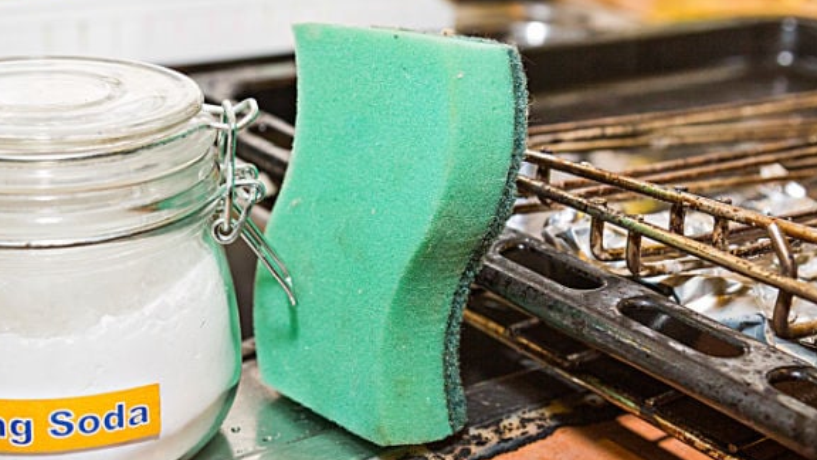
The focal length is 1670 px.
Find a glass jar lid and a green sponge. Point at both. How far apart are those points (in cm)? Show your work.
Glass jar lid: pixel (36, 108), depth ~ 46.0 cm
Green sponge: pixel (387, 223), depth ~ 49.2 cm
Difference in the image plane ~ 10.3 cm
Depth difference = 49.2 - 46.0 = 3.2 cm
Total distance = sqrt(difference in the image plane**2 + depth difference**2) = sqrt(10.3**2 + 3.2**2) = 10.8 cm
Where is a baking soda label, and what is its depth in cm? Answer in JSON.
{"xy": [27, 419], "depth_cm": 45.8}
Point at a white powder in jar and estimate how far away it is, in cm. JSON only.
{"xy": [51, 352], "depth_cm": 45.3}
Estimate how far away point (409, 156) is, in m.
0.484
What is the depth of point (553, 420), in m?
0.543
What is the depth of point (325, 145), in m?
0.518
